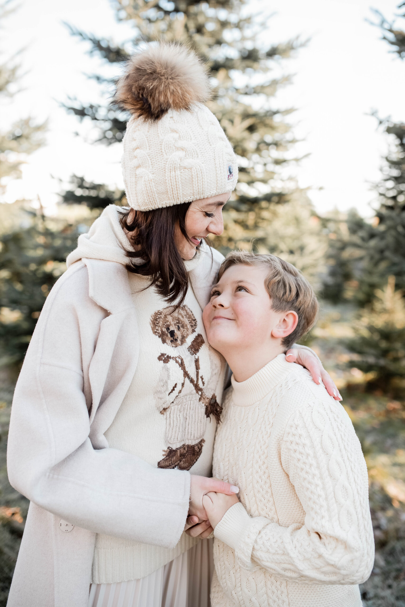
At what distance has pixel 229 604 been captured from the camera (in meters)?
1.61

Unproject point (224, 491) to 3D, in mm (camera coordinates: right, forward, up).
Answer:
(85, 1513, -736)

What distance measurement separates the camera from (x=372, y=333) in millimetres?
6293

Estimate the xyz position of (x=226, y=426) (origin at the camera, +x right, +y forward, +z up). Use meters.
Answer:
(0.11, 1.75, -0.55)

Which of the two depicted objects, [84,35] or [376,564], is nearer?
[376,564]

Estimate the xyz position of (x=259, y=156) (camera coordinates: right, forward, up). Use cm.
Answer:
(83, 562, 214)

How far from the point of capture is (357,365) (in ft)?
20.5

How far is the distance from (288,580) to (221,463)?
0.47 metres

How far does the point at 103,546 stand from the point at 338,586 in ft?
3.05

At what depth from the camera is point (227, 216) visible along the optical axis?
5.28 metres

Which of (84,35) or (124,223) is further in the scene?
(84,35)

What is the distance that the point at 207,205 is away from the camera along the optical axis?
1603 mm

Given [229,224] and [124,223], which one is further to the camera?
[229,224]

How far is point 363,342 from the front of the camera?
20.7 ft

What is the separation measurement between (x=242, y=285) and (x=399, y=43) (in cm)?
248

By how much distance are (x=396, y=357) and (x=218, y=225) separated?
546 cm

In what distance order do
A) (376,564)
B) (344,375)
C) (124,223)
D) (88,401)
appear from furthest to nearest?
1. (344,375)
2. (376,564)
3. (124,223)
4. (88,401)

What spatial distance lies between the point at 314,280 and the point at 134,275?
5.87 meters

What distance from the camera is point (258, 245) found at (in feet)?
18.4

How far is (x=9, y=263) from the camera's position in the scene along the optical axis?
8.09 meters

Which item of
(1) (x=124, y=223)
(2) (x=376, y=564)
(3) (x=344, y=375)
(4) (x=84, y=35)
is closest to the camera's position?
(1) (x=124, y=223)

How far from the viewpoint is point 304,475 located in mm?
1315

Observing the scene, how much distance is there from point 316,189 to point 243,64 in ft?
6.58
